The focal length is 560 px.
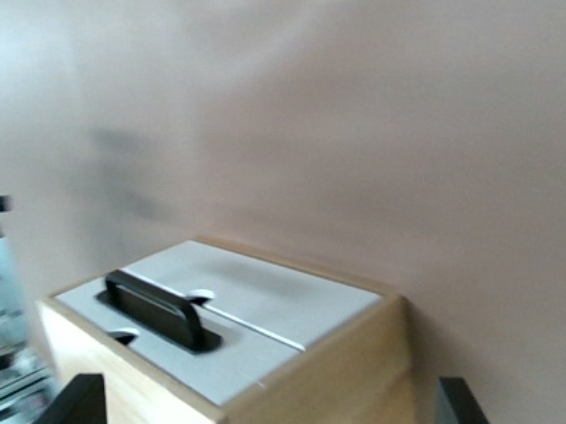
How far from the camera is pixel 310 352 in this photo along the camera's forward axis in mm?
441

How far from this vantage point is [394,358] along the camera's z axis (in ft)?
1.667

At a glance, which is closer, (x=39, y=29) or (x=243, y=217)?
(x=243, y=217)

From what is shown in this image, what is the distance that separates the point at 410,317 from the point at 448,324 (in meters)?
0.041

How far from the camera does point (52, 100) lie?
0.983 m

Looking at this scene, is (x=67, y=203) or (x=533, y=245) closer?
(x=533, y=245)

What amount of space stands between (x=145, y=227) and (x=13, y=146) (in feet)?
1.867

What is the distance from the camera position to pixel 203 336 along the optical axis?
47.6 cm

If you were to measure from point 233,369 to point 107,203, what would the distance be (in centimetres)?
58.9

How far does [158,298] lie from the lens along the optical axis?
1.631ft

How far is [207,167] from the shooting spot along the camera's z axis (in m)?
0.675

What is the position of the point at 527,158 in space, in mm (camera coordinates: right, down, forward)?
(165, -36, 367)

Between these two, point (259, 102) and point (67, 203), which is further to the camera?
point (67, 203)

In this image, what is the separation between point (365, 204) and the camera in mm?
498

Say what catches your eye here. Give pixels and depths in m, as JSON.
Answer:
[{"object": "handle", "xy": [159, 310], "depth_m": 0.500}]

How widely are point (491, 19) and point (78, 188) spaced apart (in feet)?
2.767

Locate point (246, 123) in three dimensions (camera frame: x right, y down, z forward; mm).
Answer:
(-38, -93, 589)

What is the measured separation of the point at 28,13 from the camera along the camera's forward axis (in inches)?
37.07
